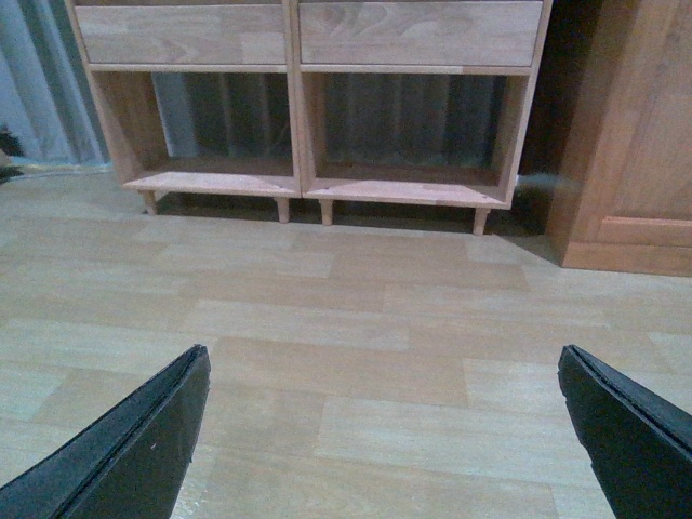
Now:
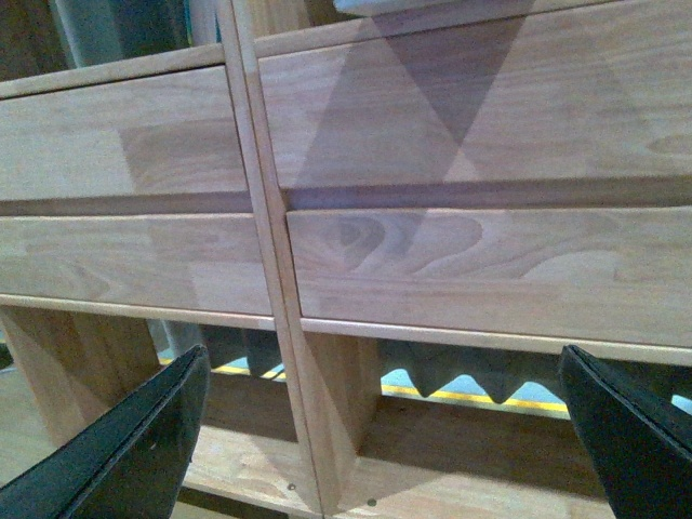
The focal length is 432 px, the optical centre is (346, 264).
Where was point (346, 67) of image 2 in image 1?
out of view
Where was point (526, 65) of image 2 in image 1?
out of view
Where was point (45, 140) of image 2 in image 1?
out of view
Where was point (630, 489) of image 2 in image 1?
on the gripper
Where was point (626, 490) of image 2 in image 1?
on the gripper
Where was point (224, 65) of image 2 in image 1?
out of view
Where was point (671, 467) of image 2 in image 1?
on the gripper
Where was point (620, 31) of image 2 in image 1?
out of view
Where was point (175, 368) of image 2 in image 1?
on the gripper
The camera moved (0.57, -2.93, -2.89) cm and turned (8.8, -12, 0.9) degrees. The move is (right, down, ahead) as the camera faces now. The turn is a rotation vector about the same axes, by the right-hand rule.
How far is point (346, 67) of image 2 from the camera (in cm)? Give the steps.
Same point in image 1: out of view, so can't triangulate
Depth by eye ≈ 38.8 cm
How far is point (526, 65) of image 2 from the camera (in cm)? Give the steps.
Same point in image 1: out of view, so can't triangulate
Depth by eye ≈ 34.1 cm
